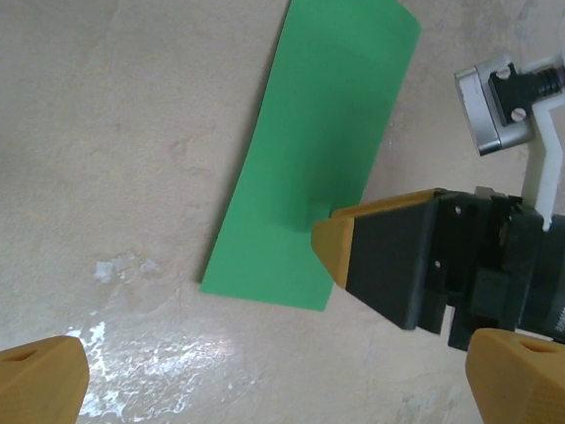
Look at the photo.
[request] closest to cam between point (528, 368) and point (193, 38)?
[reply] point (528, 368)
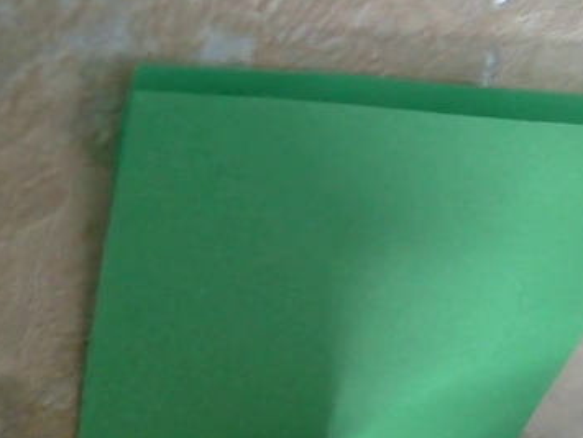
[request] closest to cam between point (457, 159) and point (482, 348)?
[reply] point (457, 159)
